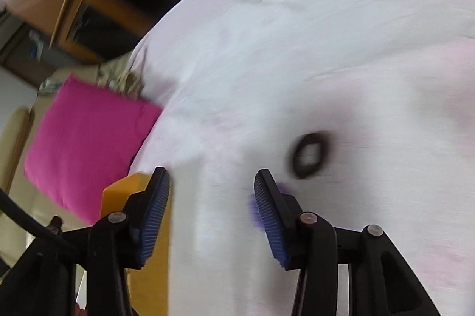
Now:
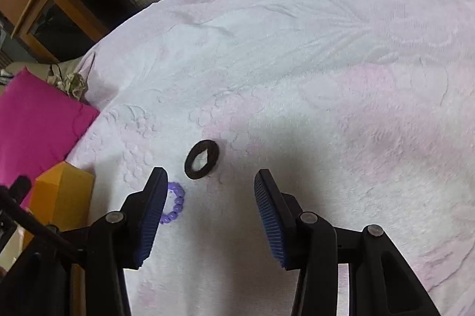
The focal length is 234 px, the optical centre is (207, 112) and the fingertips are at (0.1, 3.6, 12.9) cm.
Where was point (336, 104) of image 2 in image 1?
[442, 85]
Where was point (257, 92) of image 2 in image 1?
[355, 75]
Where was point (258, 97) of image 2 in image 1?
[358, 81]
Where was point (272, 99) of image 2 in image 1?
[375, 82]
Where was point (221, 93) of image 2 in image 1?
[314, 78]
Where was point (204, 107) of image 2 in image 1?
[298, 94]
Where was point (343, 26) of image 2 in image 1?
out of view
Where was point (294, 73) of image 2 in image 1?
[391, 50]
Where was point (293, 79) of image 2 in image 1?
[393, 58]
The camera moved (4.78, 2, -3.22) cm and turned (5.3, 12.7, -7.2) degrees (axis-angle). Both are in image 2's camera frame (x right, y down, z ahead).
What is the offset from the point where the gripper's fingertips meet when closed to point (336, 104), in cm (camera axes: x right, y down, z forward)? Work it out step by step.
Match in image 1: (442, 85)
Lens distortion: large, but it has little effect on this depth
Corrected for the turn = (442, 85) rotated by (-5.3, -12.7, 7.2) degrees = (356, 131)
Shift in y = 131 - 104 = 27 px
Pixels from centre = 131 - 112 = 19 px
Depth = (focal length * move down - pixels from centre * move ahead) / shift = (234 * 2 - 19 * (-3.22)) / 27 = (468 - (-61.18)) / 27 = 529.18 / 27 = 19.6 cm
Right of the camera: about 12.1 cm
Down from the camera: about -0.8 cm
Offset = (right, down, depth) - fingertips = (12.1, -0.8, 19.6) - (0.1, 3.6, 12.9) = (12.0, -4.4, 6.7) cm
Would closing now pinch that exact spot? no
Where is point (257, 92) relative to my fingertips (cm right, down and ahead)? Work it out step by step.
Match in image 1: (355, 75)
Lens distortion: too large to triangulate
Depth by eye: about 25.3 cm
Right of the camera = (x - centre x) * depth / focal length = (257 - 207) * 25.3 / 234 = 5.4 cm
Down from the camera = (y - centre y) * depth / focal length = (92 - 112) * 25.3 / 234 = -2.2 cm
Offset = (right, down, depth) - fingertips = (5.4, -2.2, 25.3) - (0.1, 3.6, 12.9) = (5.3, -5.8, 12.4) cm
Would closing now pinch that exact spot? no
